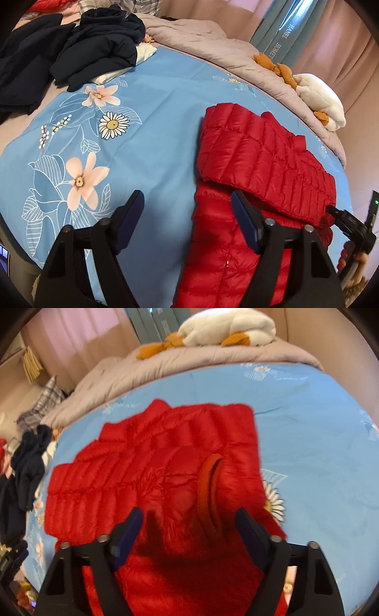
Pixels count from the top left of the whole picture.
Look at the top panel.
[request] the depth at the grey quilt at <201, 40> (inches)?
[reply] 21 in
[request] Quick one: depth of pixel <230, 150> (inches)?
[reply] 8 in
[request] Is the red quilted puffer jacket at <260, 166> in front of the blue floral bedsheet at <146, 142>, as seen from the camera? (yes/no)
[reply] Yes
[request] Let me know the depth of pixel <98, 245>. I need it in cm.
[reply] 5 cm
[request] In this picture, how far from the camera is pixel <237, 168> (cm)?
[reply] 19 cm
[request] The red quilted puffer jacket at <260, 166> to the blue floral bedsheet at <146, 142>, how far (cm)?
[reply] 18 cm
